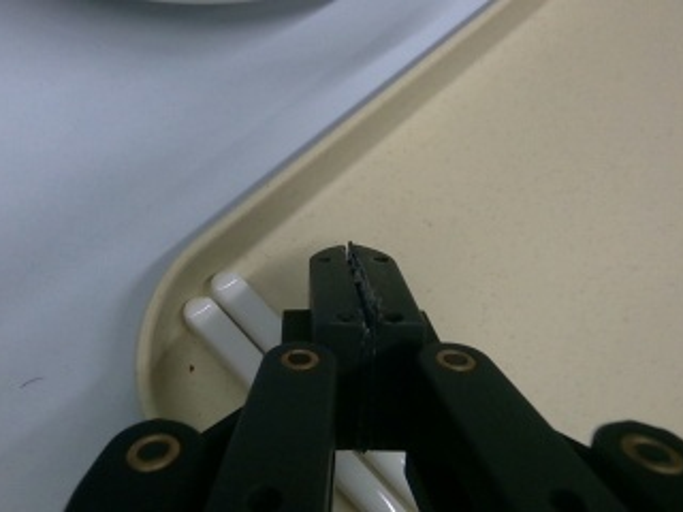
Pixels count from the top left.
**Question:** What depth would a depth sensor at the camera report for point 67,158?
1) 4.8 inches
2) 8.3 inches
**Answer:** 1)

**Question:** Which has the larger distance to the camera, point 654,310 or point 304,346?
1) point 304,346
2) point 654,310
**Answer:** 2)

**Question:** Check whether point 265,131 lies at a greater depth than point 191,323.
1) Yes
2) No
**Answer:** 1)

**Question:** Let me know whether point 54,176 is farther from the camera than 8 inches.
1) Yes
2) No
**Answer:** 2)

**Question:** More than 10 inches between the camera and point 632,389?
1) Yes
2) No
**Answer:** 2)

**Question:** Q: distance between point 654,310 and point 304,346?
1) 3.0 inches
2) 4.6 inches
**Answer:** 2)

**Question:** How distant is point 67,158 from point 54,176?
**Answer:** 0.2 inches.

